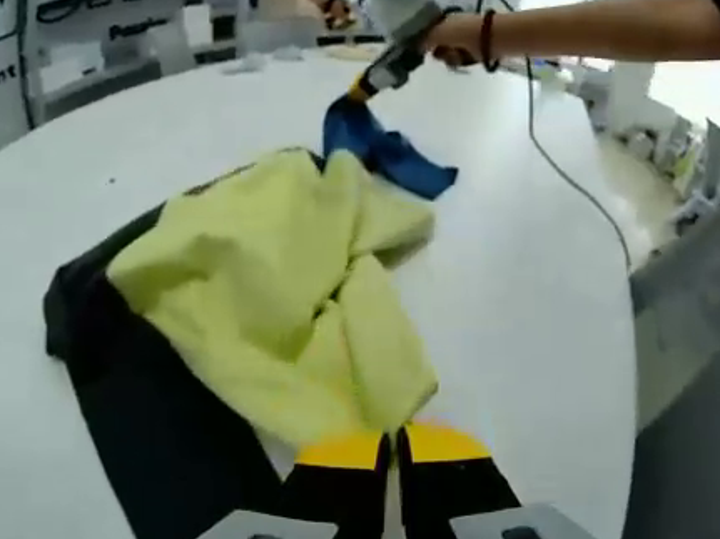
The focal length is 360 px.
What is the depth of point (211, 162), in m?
0.394
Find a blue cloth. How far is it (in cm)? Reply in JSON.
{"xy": [353, 130], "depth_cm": 41.4}
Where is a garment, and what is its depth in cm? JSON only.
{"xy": [243, 322], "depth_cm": 19.0}
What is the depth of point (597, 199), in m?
0.469
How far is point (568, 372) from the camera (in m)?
0.224
